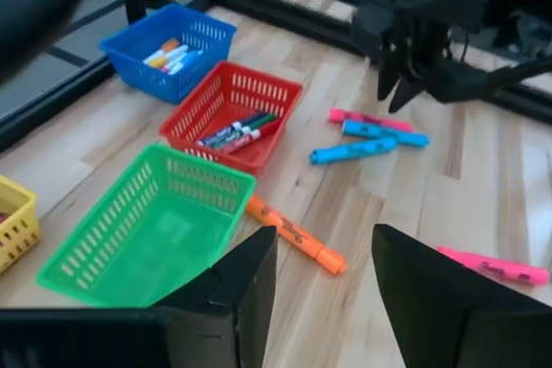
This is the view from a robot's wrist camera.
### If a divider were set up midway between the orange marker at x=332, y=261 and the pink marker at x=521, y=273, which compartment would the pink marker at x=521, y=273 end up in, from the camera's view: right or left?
Right.

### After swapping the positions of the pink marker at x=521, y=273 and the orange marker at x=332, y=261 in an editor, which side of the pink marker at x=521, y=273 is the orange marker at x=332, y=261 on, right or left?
Right.

